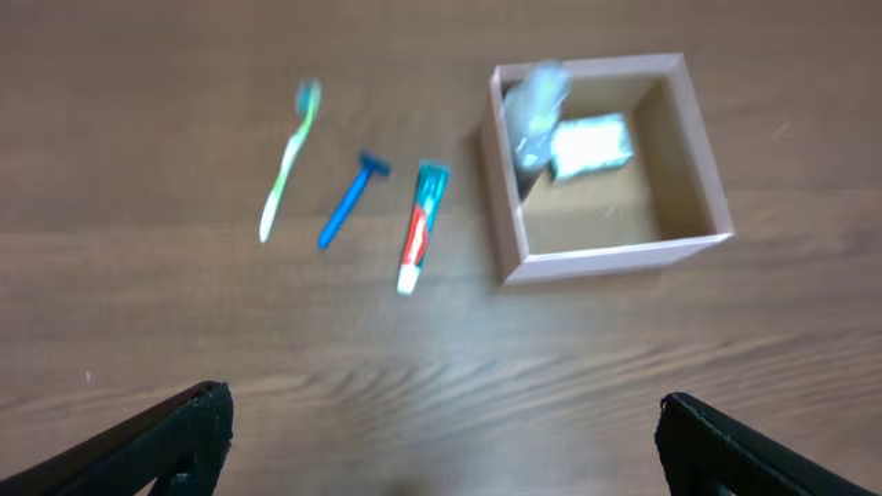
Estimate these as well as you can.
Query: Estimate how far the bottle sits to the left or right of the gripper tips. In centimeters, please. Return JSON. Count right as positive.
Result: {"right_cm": 7.1}
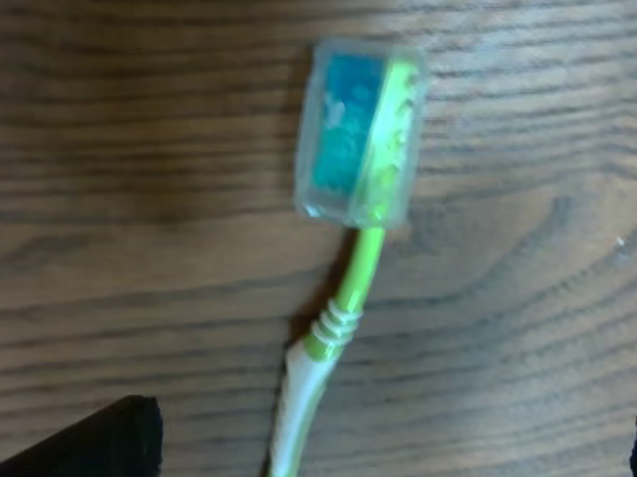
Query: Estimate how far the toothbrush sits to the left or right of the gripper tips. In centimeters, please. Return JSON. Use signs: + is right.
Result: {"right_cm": -0.6}
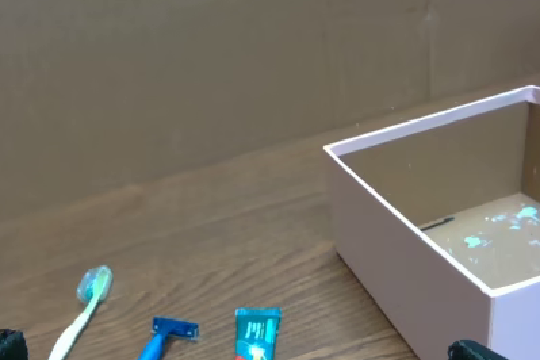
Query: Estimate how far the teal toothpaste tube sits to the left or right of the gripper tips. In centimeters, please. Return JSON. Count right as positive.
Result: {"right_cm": 1.8}
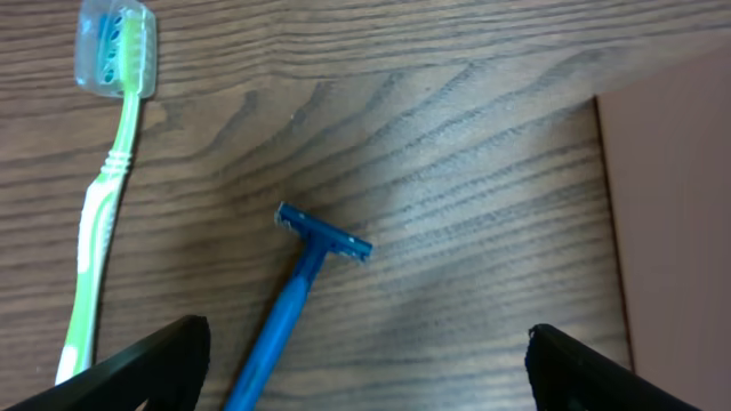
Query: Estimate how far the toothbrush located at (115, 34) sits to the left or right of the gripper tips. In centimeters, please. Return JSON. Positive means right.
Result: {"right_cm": -9.9}
